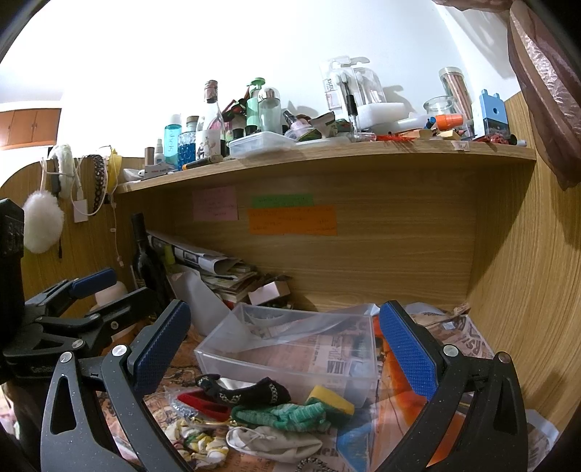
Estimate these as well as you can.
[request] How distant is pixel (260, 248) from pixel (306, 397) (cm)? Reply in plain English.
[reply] The 3D distance between pixel (306, 397) and pixel (260, 248) comes to 35.6 cm.
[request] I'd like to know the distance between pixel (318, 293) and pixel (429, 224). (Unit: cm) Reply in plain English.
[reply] The distance from pixel (318, 293) to pixel (429, 224) is 29.4 cm.
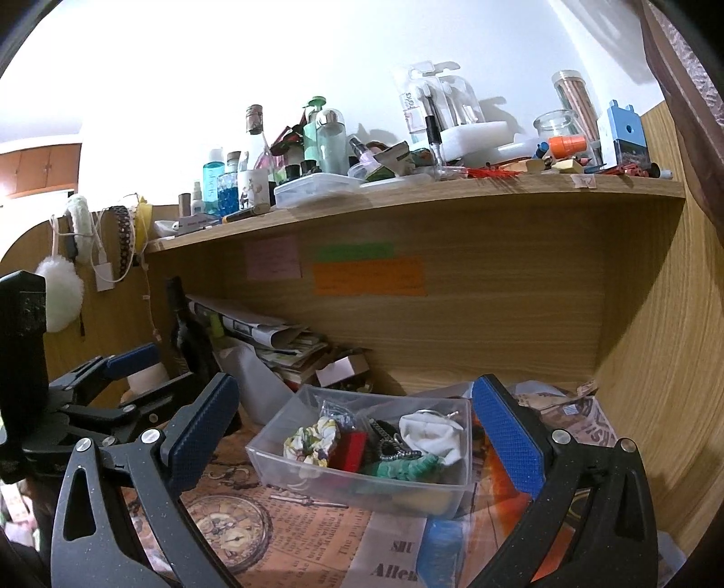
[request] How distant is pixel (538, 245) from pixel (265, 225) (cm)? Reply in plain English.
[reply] The 3D distance between pixel (265, 225) and pixel (538, 245) comes to 37.9 cm.
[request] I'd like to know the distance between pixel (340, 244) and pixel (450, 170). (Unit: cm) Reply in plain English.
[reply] The distance from pixel (340, 244) to pixel (450, 170) is 29.9 cm.
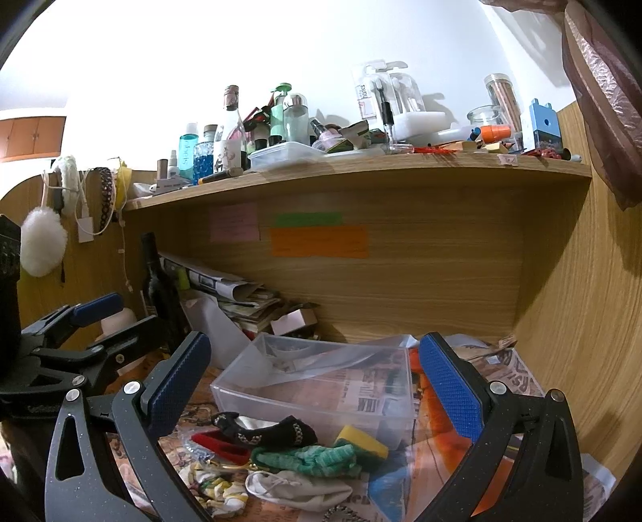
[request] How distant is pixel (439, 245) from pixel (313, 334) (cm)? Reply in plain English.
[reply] The 3D distance between pixel (313, 334) and pixel (439, 245) comes to 30.1 cm.
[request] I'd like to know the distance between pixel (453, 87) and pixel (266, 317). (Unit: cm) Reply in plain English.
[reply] The distance from pixel (453, 87) to pixel (266, 317) is 60.4 cm.
